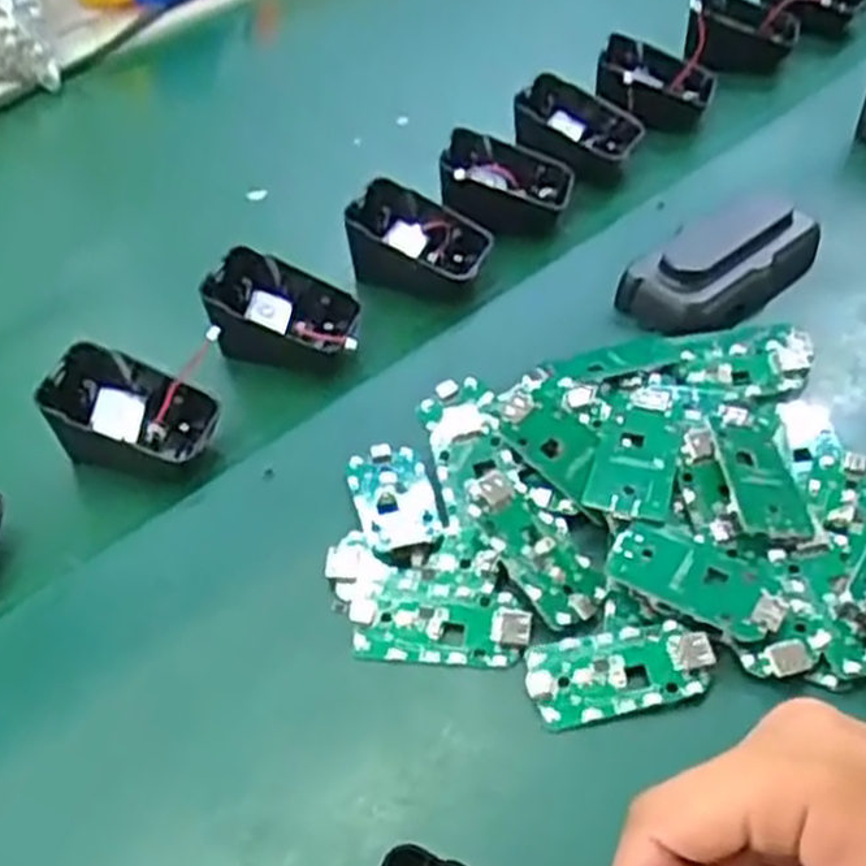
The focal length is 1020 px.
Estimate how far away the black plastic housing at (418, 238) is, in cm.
50.7
